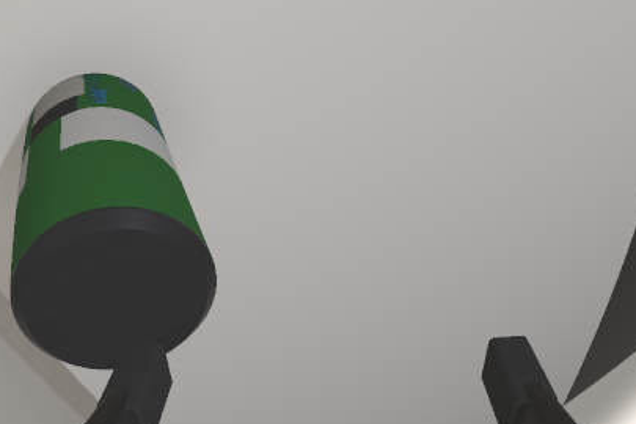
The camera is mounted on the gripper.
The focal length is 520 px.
- Based on the wrist camera, what up or down move of the end effector aligns it with the can at 104,228 (centimetres)?
= up: 0.7
- How far do I shift left or right to line up with the can at 104,228 (centimetres)?
= left: 5.9
- tcp to the can at 104,228 along the approach axis, how far
Report lengths in centimetres.
= 4.4
